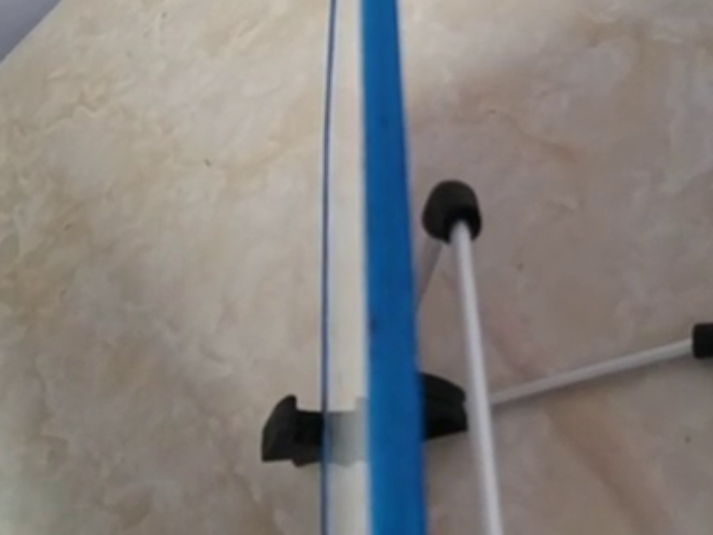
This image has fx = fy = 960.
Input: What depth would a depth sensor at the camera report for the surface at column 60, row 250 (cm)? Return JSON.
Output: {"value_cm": 48.8}
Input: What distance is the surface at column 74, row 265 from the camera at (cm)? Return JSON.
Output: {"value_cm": 47.6}
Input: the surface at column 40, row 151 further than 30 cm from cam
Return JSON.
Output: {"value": true}
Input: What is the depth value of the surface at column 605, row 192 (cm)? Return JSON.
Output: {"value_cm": 33.5}
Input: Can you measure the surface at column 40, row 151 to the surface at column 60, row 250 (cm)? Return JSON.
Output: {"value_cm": 9.1}
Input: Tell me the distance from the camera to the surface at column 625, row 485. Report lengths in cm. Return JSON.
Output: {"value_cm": 28.0}
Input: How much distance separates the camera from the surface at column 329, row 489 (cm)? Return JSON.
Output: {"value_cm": 33.4}
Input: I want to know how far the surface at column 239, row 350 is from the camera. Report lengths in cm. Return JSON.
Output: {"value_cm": 38.8}
